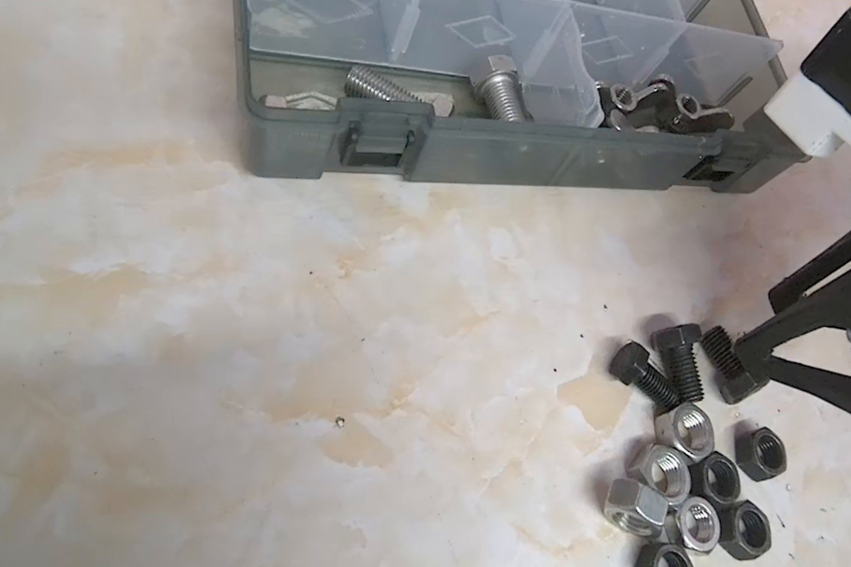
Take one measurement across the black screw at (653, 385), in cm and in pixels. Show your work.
Real size ≈ 3.7 cm
Endpoints: (618, 350), (673, 406)
Size in pixels = √((673 − 618)² + (406 − 350)²) = 78 px
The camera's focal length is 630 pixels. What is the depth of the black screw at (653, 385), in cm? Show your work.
Distance = focal length × real size ÷ size in pixels = 630 × 3.7 ÷ 78 = 29.9 cm
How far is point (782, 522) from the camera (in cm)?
29.8
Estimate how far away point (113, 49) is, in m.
0.27
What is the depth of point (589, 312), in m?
0.30
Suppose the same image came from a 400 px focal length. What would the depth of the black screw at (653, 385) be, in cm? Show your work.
Distance = focal length × real size ÷ size in pixels = 400 × 3.7 ÷ 78 = 19.0 cm
